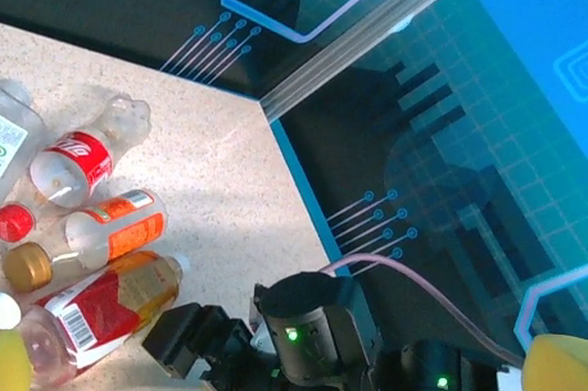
Want the red label near (80,146) farther from the image centre? Push it from which side, right or left?
Answer:
right
Suppose a robot drags the red label near (80,146) a little to the left. Relative to the image, is that away from the centre or toward the centre?
Answer:
away from the centre
